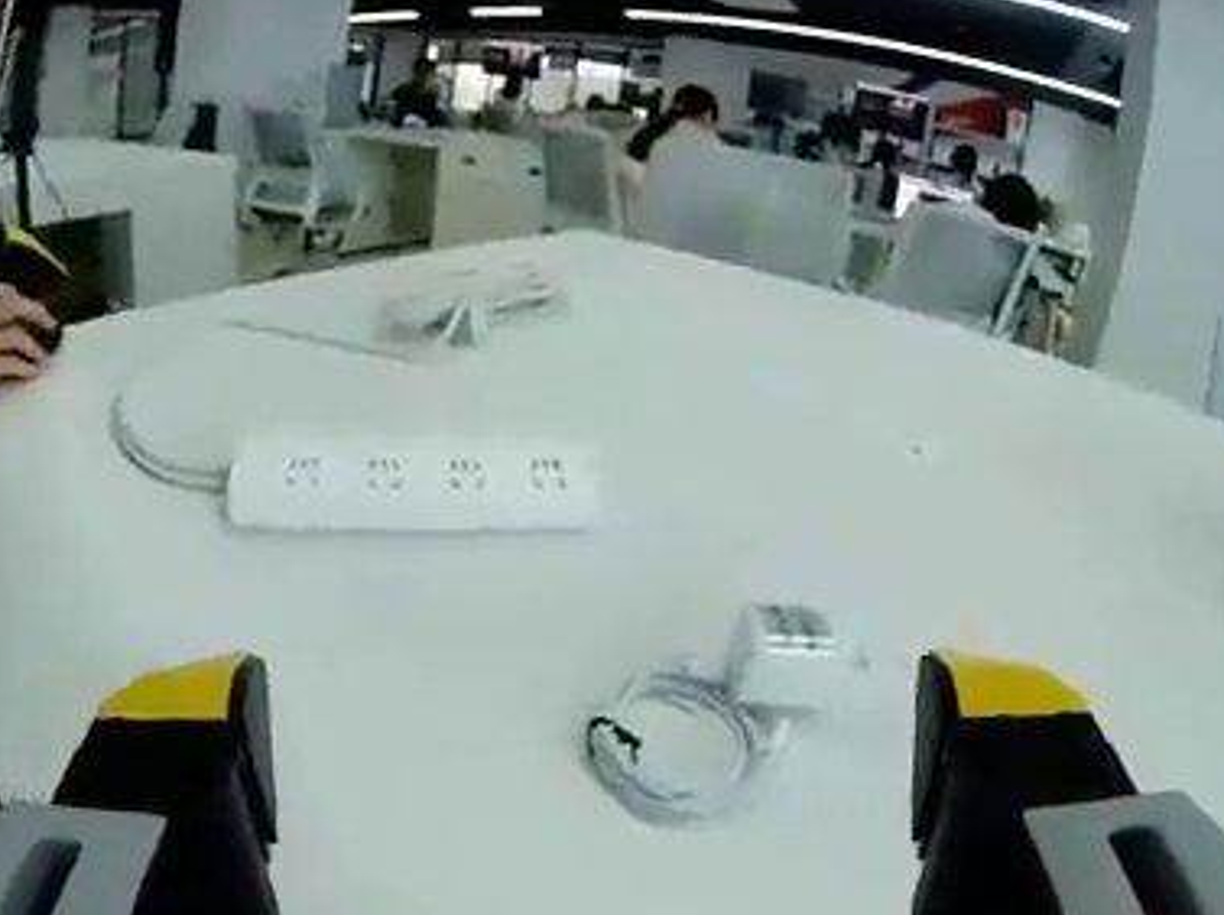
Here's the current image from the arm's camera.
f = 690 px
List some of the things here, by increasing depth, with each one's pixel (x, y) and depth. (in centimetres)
- white cable bundle: [615, 741]; 22.9 cm
- white charger with cable: [680, 744]; 23.9 cm
- white power strip: [274, 481]; 33.4 cm
- white cable bundle: [459, 309]; 62.4 cm
- white office chair: [784, 215]; 127.3 cm
- white office chair: [959, 264]; 180.7 cm
- white office chair: [579, 163]; 229.7 cm
- white office chair: [300, 173]; 300.0 cm
- computer monitor: [878, 108]; 454.2 cm
- computer monitor: [767, 95]; 483.8 cm

